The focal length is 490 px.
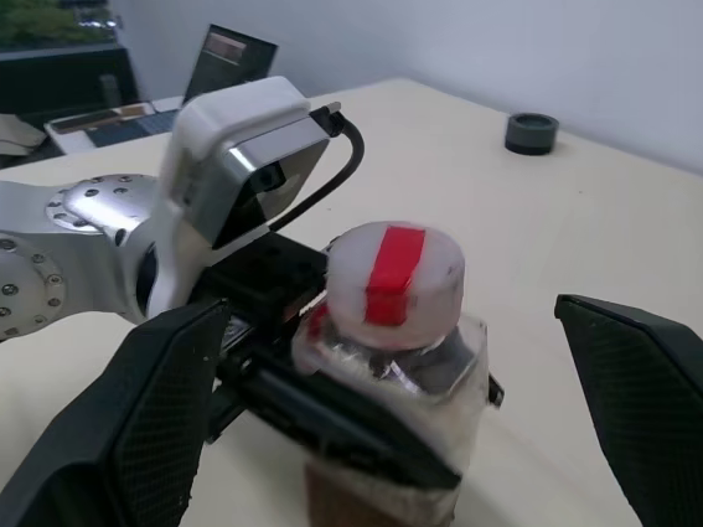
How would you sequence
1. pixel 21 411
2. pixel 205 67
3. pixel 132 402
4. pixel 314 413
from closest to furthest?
pixel 132 402 → pixel 314 413 → pixel 21 411 → pixel 205 67

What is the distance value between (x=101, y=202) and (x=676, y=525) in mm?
232

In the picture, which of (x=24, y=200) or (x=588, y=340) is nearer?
(x=588, y=340)

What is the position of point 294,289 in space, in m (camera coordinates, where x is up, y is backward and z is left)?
(-0.009, -0.177, 0.021)

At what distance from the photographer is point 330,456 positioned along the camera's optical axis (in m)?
0.145

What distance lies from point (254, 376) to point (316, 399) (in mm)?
25

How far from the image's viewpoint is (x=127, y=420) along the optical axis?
2.36 inches

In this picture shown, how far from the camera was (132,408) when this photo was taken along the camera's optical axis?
0.062 m

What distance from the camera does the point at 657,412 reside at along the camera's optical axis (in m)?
0.071

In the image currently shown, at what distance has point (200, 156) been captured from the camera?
0.141 metres

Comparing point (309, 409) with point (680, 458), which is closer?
point (680, 458)

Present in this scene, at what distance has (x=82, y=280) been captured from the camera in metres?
0.222

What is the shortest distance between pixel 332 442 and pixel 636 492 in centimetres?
8.2

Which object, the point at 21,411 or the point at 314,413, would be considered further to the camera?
the point at 21,411

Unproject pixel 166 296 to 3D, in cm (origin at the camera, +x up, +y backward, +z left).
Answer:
(-1.3, -18.9, 7.2)

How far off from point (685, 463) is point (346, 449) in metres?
0.090

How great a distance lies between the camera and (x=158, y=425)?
6.7 centimetres

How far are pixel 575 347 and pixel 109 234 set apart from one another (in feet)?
0.628

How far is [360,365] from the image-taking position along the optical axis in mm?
140

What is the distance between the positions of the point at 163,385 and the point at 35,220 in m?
0.182

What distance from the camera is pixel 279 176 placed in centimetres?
15.6

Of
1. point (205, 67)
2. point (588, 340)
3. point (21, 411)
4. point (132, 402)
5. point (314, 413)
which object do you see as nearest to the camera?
point (132, 402)

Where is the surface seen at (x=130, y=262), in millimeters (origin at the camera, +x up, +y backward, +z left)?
(0, -212, 97)
